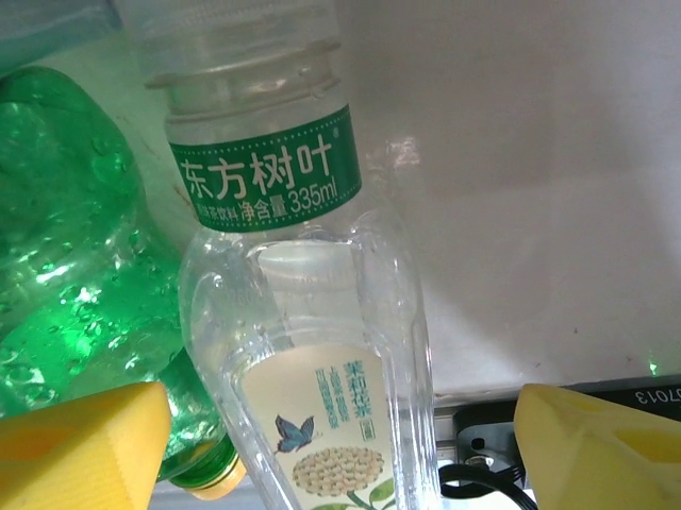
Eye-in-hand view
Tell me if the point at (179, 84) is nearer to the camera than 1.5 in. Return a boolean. false
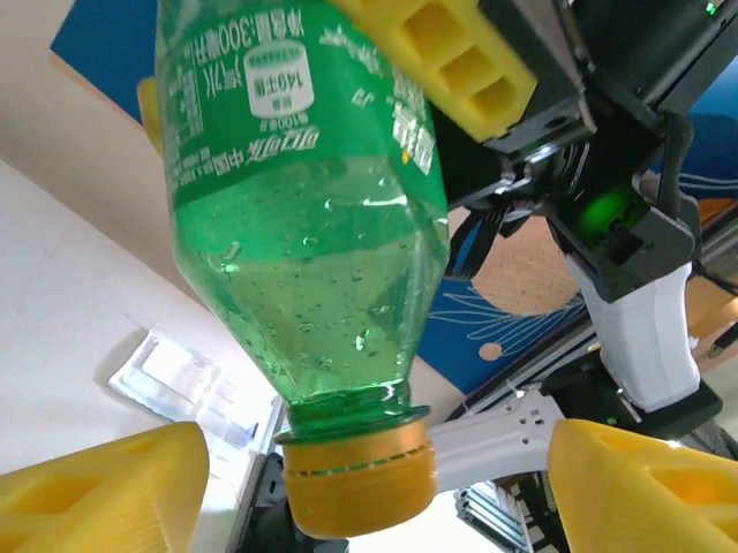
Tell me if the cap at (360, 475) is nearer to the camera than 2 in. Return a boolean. false
